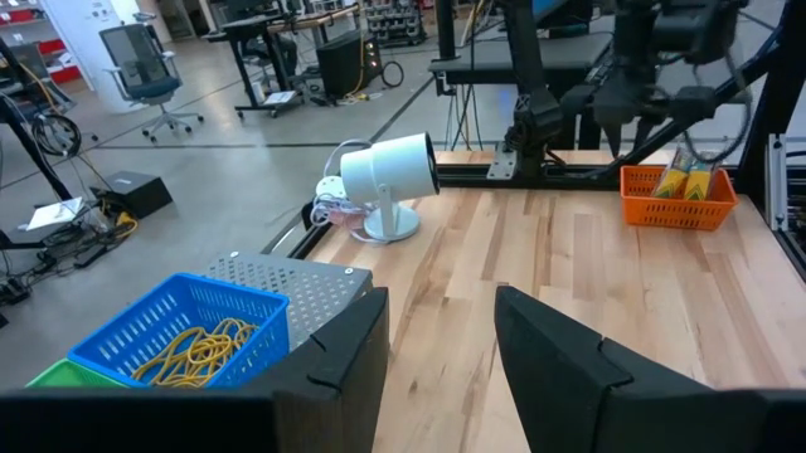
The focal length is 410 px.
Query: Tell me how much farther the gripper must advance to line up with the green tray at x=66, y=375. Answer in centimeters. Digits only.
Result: 17.4
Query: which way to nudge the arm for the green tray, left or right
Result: left
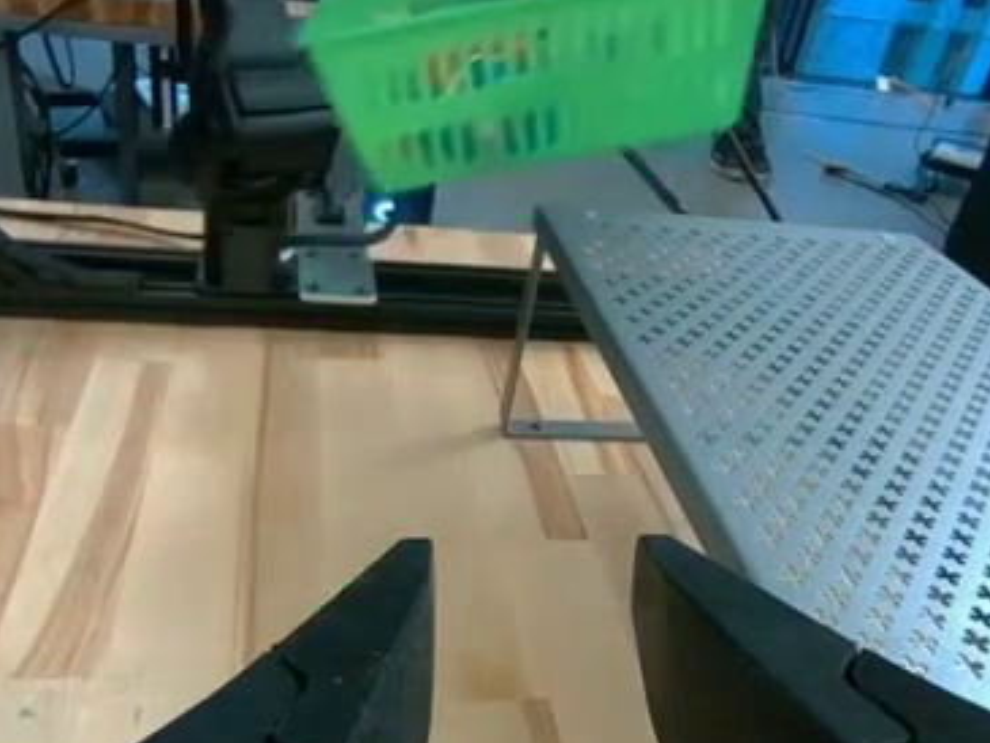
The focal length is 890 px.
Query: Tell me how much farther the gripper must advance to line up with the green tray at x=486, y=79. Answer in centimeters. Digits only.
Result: 21.0
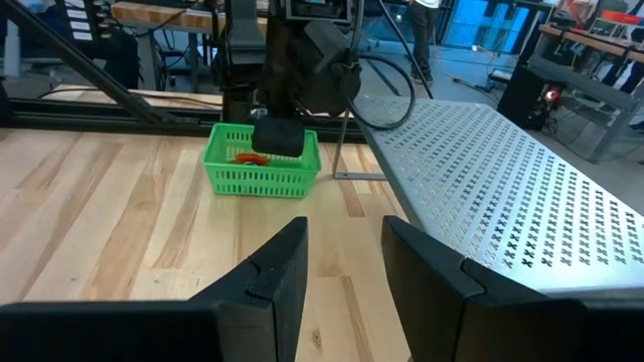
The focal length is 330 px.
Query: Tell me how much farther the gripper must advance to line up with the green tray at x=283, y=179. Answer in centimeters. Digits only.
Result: 31.3
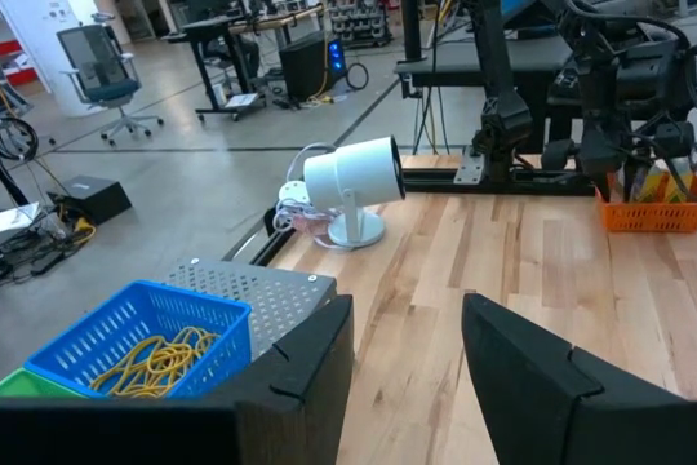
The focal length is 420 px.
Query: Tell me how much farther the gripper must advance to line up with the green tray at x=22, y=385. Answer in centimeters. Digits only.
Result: 17.6
